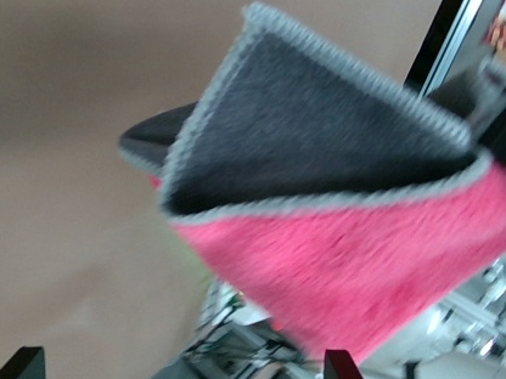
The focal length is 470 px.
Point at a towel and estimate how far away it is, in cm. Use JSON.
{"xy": [341, 198], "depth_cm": 20.3}
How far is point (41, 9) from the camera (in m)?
0.362
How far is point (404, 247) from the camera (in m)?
0.211
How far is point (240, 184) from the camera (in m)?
0.202
